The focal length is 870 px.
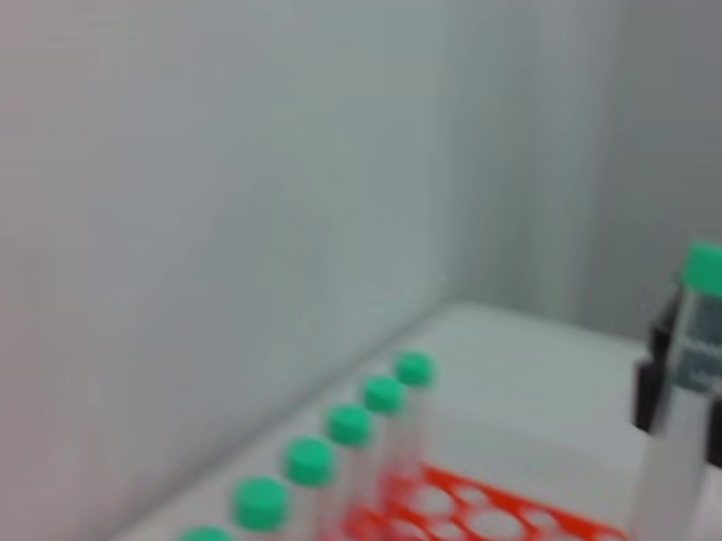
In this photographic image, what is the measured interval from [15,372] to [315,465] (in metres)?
0.154

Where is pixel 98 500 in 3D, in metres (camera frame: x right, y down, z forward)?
(-0.143, 0.125, 0.478)

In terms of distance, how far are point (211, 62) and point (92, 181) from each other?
102 millimetres

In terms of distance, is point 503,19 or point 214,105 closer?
point 214,105

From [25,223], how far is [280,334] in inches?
9.35

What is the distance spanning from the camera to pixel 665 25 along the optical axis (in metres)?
0.983

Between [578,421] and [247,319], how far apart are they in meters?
0.243

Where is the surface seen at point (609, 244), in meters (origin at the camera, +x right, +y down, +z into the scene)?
(0.308, -0.033, 1.090)

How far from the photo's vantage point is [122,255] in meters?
0.455

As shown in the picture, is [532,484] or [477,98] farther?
[477,98]

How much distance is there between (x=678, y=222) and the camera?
1041 millimetres

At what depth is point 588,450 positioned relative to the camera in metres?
0.585

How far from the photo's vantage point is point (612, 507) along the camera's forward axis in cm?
52.9

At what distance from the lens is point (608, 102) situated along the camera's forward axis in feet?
3.406

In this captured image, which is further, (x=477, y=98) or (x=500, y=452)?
(x=477, y=98)

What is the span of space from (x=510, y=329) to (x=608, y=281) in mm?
399

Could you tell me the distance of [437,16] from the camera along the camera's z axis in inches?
27.74

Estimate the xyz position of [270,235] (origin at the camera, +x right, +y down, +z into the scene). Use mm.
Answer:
(-59, -23, 568)

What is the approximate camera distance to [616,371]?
69.6cm

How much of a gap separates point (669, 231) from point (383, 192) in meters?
0.500

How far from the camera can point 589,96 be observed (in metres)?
1.023
